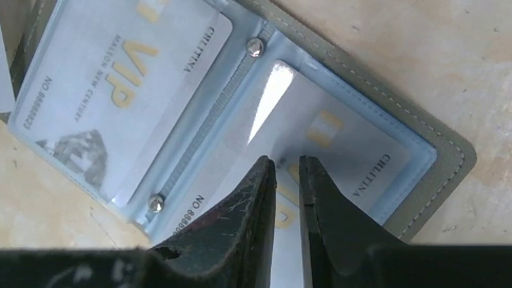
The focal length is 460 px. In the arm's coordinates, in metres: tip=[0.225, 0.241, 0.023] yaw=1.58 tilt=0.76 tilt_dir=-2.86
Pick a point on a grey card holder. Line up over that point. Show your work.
Grey card holder: at (146, 19)
Spot straight below the gripper: (292, 161)
Error right in the picture: about -0.049 m
Error up in the picture: about 0.047 m
Picture right, in the arm's axes = (cos(yaw), sin(yaw)) = (cos(1.58), sin(1.58)) = (-0.009, 1.000)
Picture up, in the arm's axes = (-sin(yaw), cos(yaw)) = (-1.000, -0.009)
Move = error right * picture right + error up * picture up = -0.049 * (-0.009, 1.000) + 0.047 * (-1.000, -0.009) = (-0.047, -0.049) m
New position = tip + move = (0.225, 0.241) + (-0.047, -0.049) = (0.178, 0.192) m
Distance to move = sqrt((-0.047)^2 + (-0.049)^2) = 0.068 m
Lined up to begin with (within 0.02 m)? 0.068 >= 0.02, so no
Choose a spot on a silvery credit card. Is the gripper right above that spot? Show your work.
Silvery credit card: at (292, 122)
Spot straight below the gripper: (292, 161)
Error right in the picture: about 0.000 m
Error up in the picture: about 0.014 m
Picture right, in the arm's axes = (cos(yaw), sin(yaw)) = (cos(1.58), sin(1.58)) = (-0.009, 1.000)
Picture up, in the arm's axes = (-sin(yaw), cos(yaw)) = (-1.000, -0.009)
Move = error right * picture right + error up * picture up = 0.000 * (-0.009, 1.000) + 0.014 * (-1.000, -0.009) = (-0.014, 0.000) m
New position = tip + move = (0.225, 0.241) + (-0.014, 0.000) = (0.211, 0.241) m
Distance to move = sqrt((-0.014)^2 + 0.000^2) = 0.014 m
Lined up (within 0.02 m)? 0.014 < 0.02, so yes
